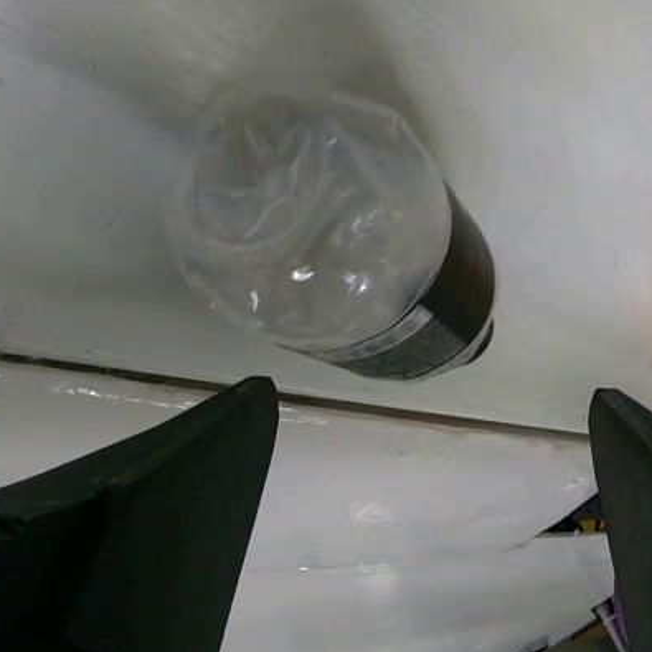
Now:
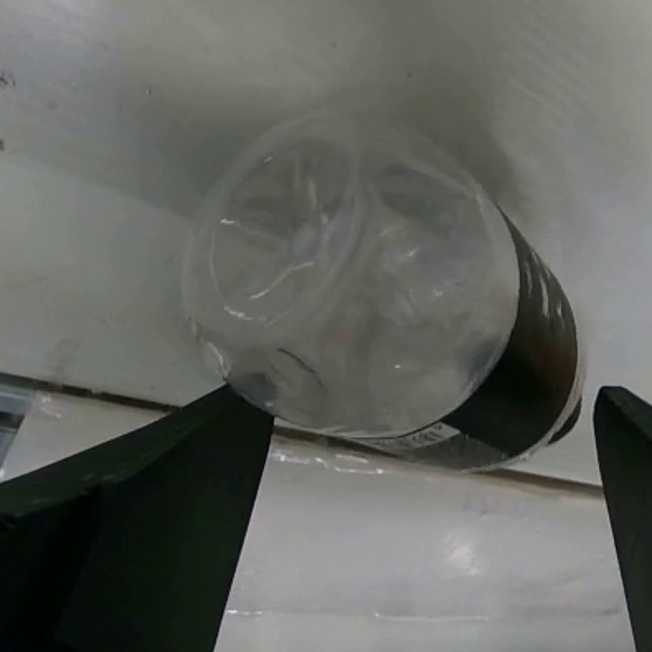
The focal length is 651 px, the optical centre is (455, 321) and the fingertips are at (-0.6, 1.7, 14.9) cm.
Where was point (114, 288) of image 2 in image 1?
[56, 253]
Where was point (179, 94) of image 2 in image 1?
[120, 70]
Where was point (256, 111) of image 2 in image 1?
[191, 85]
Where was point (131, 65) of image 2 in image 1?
[76, 44]
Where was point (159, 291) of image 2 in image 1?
[99, 255]
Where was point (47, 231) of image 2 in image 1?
out of view
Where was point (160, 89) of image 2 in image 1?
[103, 66]
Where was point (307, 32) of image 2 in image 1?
[235, 14]
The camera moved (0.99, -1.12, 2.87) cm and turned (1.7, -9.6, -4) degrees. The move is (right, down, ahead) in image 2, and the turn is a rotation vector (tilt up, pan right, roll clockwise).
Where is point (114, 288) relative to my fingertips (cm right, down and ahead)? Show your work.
In image 1: (56, 253)
Lens distortion: small
With the camera's turn undone = (56, 253) rotated by (-1.7, 9.6, 4) degrees = (199, 255)
Parallax in x = 199 - 114 = 85 px
Pixels from centre = 199 - 455 = -256 px
Depth = (focal length * move right - pixels from centre * move ahead) / parallax = (651 * 0.99 - (-256) * 2.87) / 85 = (644.49 - (-734.72)) / 85 = 1379.21 / 85 = 16.2 cm
Right of the camera = (x - centre x) * depth / focal length = (114 - 455) * 16.2 / 651 = -8.5 cm
Down from the camera = (y - centre y) * depth / focal length = (288 - 321) * 16.2 / 651 = -0.8 cm
Offset = (right, down, depth) - fingertips = (-8.5, -0.8, 16.2) - (-0.6, 1.7, 14.9) = (-7.9, -2.5, 1.3) cm
Between the fingers? no
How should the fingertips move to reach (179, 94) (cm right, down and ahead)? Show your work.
In image 1: (120, 70)
Lens distortion: small
With the camera's turn undone = (120, 70) rotated by (-1.7, 9.6, 4) degrees = (267, 90)
Parallax in x = 267 - 179 = 88 px
Pixels from centre = 267 - 455 = -188 px
Depth = (focal length * move right - pixels from centre * move ahead) / parallax = (651 * 0.99 - (-188) * 2.87) / 88 = (644.49 - (-539.56)) / 88 = 1184.05 / 88 = 13.5 cm
Right of the camera = (x - centre x) * depth / focal length = (179 - 455) * 13.5 / 651 = -5.7 cm
Down from the camera = (y - centre y) * depth / focal length = (94 - 321) * 13.5 / 651 = -4.7 cm
Offset = (right, down, depth) - fingertips = (-5.7, -4.7, 13.5) - (-0.6, 1.7, 14.9) = (-5.1, -6.4, -1.4) cm
Between the fingers? no
